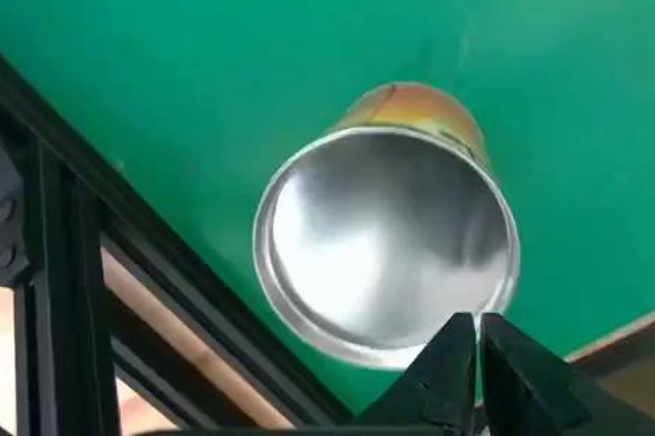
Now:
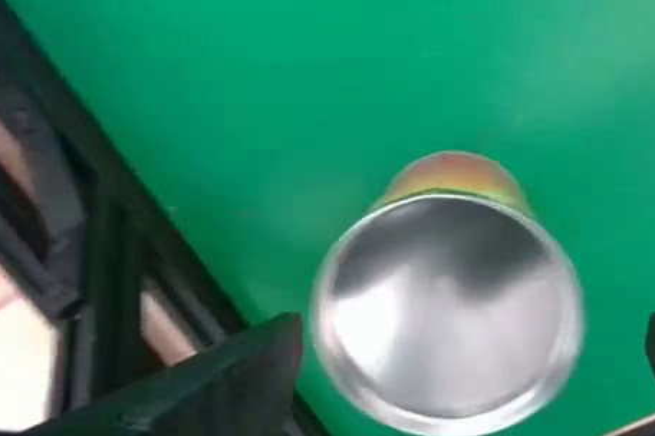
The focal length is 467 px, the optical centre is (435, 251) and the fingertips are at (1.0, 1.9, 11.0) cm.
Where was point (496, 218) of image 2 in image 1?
[429, 151]
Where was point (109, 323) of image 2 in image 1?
[66, 290]
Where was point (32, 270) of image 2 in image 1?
out of view
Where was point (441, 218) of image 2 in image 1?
[373, 155]
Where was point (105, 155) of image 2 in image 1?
[38, 113]
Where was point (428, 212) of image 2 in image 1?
[358, 150]
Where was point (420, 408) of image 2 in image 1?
[373, 342]
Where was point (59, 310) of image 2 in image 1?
[12, 279]
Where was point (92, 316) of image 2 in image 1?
[46, 283]
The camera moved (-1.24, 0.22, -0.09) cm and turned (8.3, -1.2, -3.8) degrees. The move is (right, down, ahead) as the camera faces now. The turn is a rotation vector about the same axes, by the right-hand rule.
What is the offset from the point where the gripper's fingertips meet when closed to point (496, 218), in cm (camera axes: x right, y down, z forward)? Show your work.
In image 1: (429, 151)
Lens distortion: small
Without the rotation = (429, 151) rotated by (-8.3, 1.2, 3.8) degrees = (443, 220)
Disparity in x = 443 - 496 = -53 px
Pixels from centre = 443 - 435 = 8 px
Depth = (focal length × move right - pixels from centre × move ahead) / disparity = (467 × (-1.24) - 8 × (-0.09)) / (-53) = (-579.08 - (-0.72)) / (-53) = -578.36 / (-53) = 10.9 cm
Right of the camera = (x - centre x) × depth / focal length = (496 - 435) × 10.9 / 467 = 1.4 cm
Down from the camera = (y - centre y) × depth / focal length = (218 - 251) × 10.9 / 467 = -0.8 cm
Offset = (right, down, depth) - fingertips = (1.4, -0.8, 10.9) - (1.0, 1.9, 11.0) = (0.4, -2.7, -0.1) cm
Between the fingers? no
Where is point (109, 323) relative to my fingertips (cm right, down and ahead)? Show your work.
In image 1: (66, 290)
Lens distortion: small
Without the rotation = (66, 290) rotated by (-8.3, 1.2, 3.8) degrees = (71, 334)
Disparity in x = 71 - 109 = -38 px
Pixels from centre = 71 - 435 = -364 px
Depth = (focal length × move right - pixels from centre × move ahead) / disparity = (467 × (-1.24) - (-364) × (-0.09)) / (-38) = (-579.08 - 32.76) / (-38) = -611.84 / (-38) = 16.1 cm
Right of the camera ≈ -11.4 cm
Down from the camera ≈ 2.5 cm
Offset = (right, down, depth) - fingertips = (-11.4, 2.5, 16.1) - (1.0, 1.9, 11.0) = (-12.4, 0.6, 5.1) cm
Between the fingers? no
